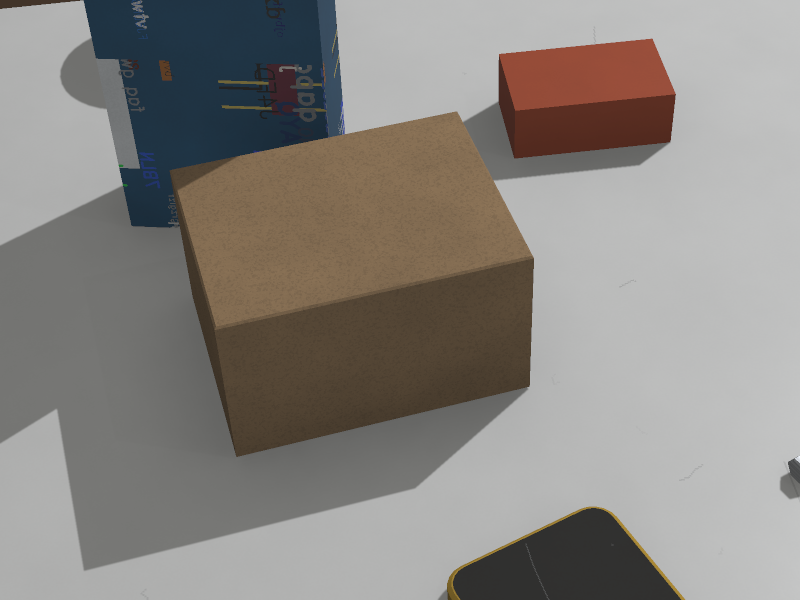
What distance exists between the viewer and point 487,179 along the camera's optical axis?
0.577 meters

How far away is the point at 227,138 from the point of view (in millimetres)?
630

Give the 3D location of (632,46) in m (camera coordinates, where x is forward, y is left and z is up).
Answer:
(0.708, -0.108, 0.118)

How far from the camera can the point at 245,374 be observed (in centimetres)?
54.4

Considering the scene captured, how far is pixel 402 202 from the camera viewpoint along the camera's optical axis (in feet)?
1.867

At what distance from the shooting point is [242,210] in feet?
1.867

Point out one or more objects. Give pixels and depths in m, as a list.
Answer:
- box (355, 280): 0.540 m

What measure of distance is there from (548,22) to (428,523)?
32.2 cm

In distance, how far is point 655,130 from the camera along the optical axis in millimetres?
694

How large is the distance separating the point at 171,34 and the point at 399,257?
0.135 meters

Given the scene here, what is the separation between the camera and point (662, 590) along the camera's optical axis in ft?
1.687

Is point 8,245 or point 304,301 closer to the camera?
point 304,301

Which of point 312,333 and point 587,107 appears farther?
point 587,107

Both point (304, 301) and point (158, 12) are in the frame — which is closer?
point (304, 301)

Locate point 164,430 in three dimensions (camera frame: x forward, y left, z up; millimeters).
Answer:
(585, 91, -50)

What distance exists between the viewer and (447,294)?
0.546m

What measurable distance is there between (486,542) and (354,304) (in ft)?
0.318

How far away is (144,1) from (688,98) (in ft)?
0.896
